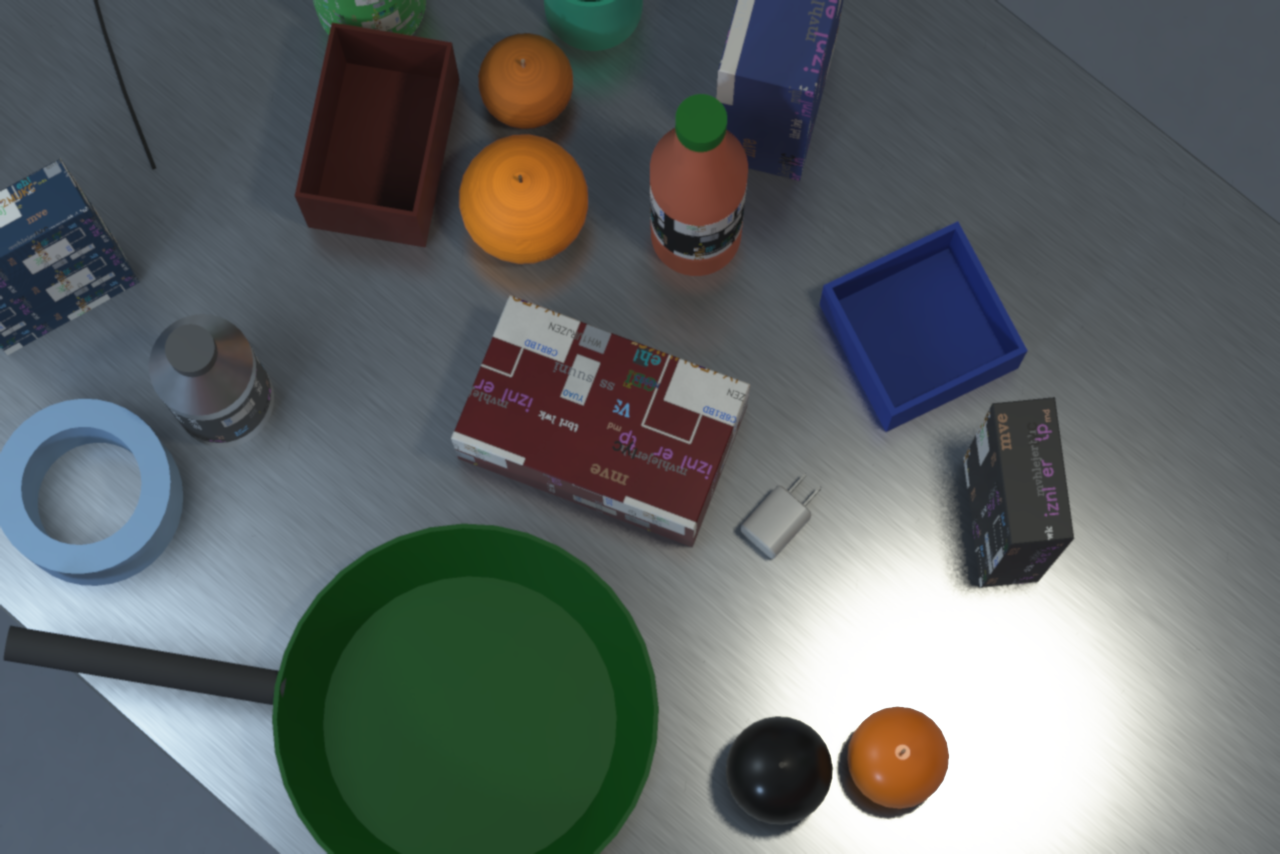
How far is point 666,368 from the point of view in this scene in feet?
5.686

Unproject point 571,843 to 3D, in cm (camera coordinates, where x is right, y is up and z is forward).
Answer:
(-4.3, -25.9, 171.4)

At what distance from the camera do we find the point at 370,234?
5.941ft

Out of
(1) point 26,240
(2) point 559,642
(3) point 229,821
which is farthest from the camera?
(3) point 229,821

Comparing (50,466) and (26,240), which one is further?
(50,466)

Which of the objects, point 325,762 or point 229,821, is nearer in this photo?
point 325,762

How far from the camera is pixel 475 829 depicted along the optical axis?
5.681ft

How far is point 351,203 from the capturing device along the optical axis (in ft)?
5.747

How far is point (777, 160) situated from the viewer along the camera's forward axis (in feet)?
5.893

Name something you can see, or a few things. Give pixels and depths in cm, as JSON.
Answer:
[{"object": "ball", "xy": [779, 770], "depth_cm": 167.6}, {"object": "bin", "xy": [378, 134], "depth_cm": 183.2}]

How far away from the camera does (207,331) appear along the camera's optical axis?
1666 mm

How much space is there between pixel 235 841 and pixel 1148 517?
1202mm

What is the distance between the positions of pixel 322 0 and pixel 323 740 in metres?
0.474

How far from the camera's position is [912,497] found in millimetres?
1780

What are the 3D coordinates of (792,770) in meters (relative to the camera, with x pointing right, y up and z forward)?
(0.093, -0.209, 1.676)

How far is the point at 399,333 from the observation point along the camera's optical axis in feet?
5.924

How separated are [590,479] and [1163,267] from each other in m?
0.411

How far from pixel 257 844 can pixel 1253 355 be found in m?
1.251
